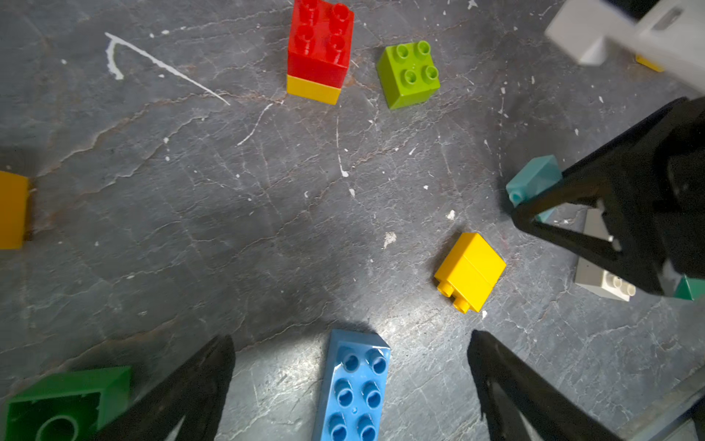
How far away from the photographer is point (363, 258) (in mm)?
160

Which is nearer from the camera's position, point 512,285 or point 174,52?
point 174,52

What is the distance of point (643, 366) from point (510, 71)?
0.27m

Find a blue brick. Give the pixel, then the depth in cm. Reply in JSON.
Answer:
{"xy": [354, 385], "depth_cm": 13.2}

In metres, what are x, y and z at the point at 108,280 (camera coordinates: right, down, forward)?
(-0.123, 0.033, 0.124)

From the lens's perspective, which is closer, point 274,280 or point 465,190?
point 274,280

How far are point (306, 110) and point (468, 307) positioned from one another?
0.16m

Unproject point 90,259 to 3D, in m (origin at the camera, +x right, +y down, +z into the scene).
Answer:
(-0.131, 0.023, 0.123)

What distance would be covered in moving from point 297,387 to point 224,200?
0.11 meters

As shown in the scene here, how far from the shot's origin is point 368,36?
17.7cm

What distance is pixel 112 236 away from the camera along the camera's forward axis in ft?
0.41

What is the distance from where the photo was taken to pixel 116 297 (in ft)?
0.41

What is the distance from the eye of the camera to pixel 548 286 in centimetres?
19.8

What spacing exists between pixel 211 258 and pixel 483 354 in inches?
5.37

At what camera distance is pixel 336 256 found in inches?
6.12

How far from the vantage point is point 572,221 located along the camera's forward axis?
0.21m

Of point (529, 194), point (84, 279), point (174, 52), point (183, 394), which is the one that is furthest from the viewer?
point (529, 194)

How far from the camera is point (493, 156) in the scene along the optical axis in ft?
0.64
